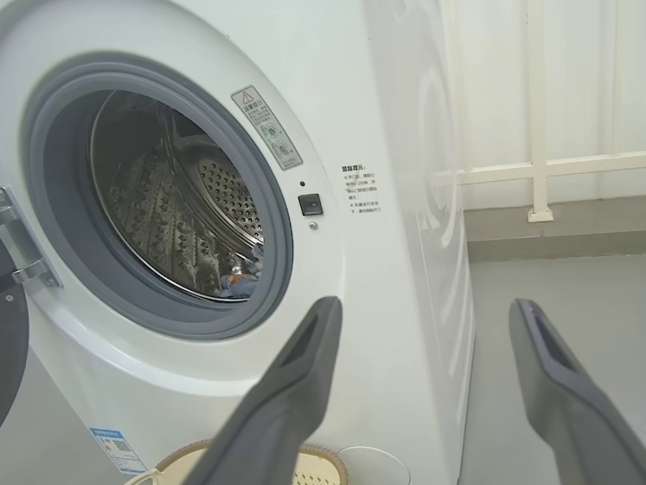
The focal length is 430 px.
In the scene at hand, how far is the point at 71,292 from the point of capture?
0.646 meters

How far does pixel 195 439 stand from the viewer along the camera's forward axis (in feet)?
2.201

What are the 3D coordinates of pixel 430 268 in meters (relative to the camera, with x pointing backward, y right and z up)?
(-0.487, 0.124, -0.030)

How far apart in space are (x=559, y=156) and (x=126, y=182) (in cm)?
111.4

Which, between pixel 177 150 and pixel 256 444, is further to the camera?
pixel 177 150

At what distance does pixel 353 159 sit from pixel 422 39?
0.228 m

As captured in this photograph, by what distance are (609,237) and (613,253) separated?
5.2 centimetres

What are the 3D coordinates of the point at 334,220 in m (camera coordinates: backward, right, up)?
(-0.446, 0.011, 0.022)

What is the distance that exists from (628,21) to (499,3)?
34.0 centimetres

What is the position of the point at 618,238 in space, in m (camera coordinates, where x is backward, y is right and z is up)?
(-1.043, 0.812, 0.017)

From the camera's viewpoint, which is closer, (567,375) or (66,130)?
(567,375)

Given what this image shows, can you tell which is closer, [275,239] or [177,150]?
[275,239]

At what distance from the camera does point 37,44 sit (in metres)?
0.493

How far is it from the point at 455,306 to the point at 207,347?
1.214ft

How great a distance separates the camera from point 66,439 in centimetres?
98.3

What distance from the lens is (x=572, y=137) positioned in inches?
45.48

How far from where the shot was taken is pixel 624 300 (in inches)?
34.34

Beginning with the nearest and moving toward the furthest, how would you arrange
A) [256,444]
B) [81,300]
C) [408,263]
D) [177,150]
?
[256,444], [408,263], [81,300], [177,150]

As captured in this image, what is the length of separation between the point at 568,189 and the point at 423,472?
1112mm

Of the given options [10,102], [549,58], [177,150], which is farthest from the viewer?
[549,58]

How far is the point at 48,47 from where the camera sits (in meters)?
0.489

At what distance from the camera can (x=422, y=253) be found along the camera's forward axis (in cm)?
45.9

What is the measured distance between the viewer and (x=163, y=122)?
0.893 m
